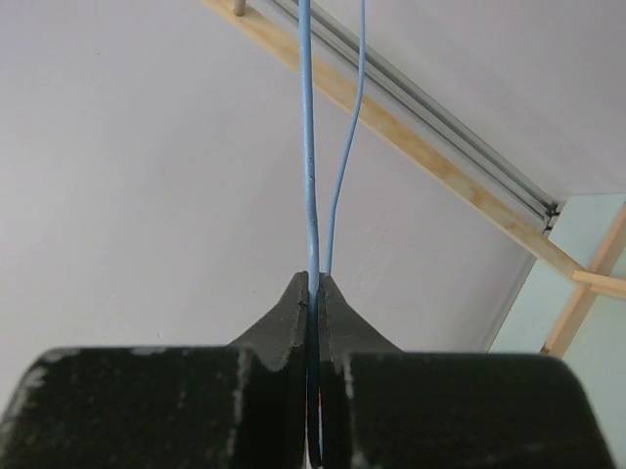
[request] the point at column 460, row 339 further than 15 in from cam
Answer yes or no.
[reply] yes
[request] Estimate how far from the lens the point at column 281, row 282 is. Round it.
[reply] 58 cm
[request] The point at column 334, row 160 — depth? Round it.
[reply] 59 cm
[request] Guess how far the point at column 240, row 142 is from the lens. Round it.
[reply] 54 cm
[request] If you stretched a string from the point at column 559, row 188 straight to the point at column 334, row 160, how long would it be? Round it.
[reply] 39 cm
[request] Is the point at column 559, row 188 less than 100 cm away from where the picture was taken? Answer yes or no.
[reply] yes
